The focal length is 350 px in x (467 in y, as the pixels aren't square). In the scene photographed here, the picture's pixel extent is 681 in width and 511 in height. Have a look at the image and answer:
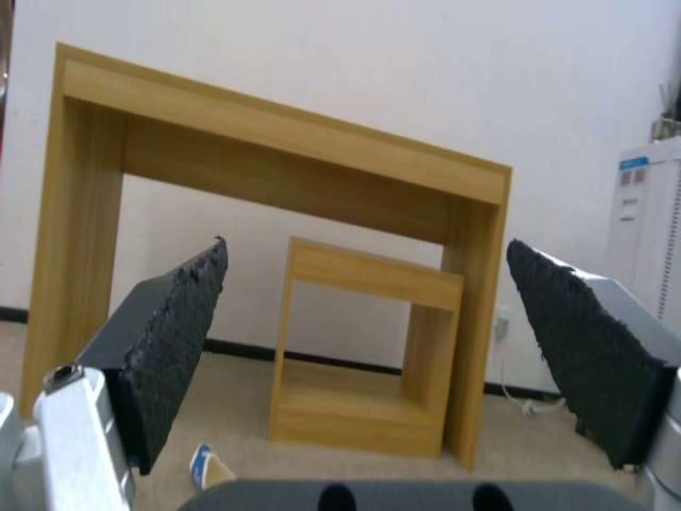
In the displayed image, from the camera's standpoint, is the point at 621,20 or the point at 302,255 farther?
the point at 621,20

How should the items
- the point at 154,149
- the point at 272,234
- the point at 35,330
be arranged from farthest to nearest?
the point at 272,234 → the point at 154,149 → the point at 35,330

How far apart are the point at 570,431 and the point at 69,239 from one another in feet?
6.689

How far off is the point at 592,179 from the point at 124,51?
93.72 inches

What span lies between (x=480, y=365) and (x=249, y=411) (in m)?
0.782

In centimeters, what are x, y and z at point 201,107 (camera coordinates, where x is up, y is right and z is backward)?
(31.6, -39.5, -95.9)

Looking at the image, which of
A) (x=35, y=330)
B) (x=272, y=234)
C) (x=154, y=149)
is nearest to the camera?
(x=35, y=330)

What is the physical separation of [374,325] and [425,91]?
89.9 centimetres

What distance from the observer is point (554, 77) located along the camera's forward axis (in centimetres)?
180.8

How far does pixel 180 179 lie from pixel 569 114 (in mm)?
1939

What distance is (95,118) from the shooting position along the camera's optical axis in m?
1.043

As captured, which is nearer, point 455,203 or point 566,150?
point 455,203

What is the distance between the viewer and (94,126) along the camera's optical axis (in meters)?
1.041

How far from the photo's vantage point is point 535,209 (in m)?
1.824

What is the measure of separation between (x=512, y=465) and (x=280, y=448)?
81.8 centimetres

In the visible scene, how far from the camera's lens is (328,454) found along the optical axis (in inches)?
41.24

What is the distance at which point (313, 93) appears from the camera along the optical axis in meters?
1.609

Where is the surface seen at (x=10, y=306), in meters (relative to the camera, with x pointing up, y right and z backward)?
(-0.152, -1.389, -1.430)

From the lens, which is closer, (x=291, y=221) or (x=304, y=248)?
(x=304, y=248)

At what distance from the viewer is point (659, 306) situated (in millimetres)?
1283

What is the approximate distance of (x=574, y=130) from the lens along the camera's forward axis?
6.052 ft

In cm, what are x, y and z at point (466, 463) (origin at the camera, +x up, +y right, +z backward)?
(-50.6, 40.7, -112.6)

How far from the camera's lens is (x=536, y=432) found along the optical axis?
1.490 m
